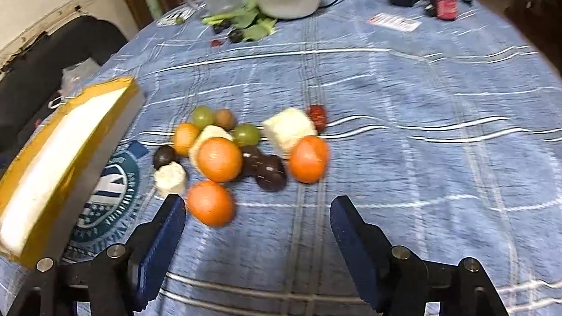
(1) For a robot that picked up the red date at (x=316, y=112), which way would it carry it to reach the small orange at (x=209, y=201), left or right in the frame?
Solution: left
(2) With the white bowl at (x=287, y=12) as the fixed target, is the red date moved down or up in the image?
Solution: up
(3) Is the width of the small orange at (x=209, y=201) shorter than 0.9in? Yes or no?
Solution: no
